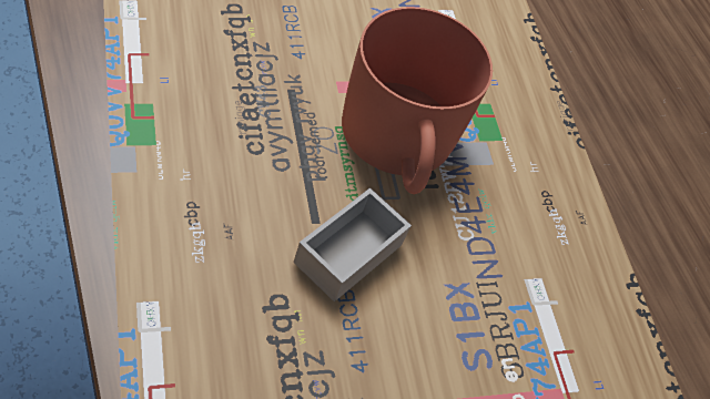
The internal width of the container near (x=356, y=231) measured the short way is 3.4 centimeters.
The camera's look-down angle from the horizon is 53 deg.
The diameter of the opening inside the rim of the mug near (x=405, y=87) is 9.4 centimeters.
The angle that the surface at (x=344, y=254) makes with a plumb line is 90 deg.
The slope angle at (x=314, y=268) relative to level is 90 deg.
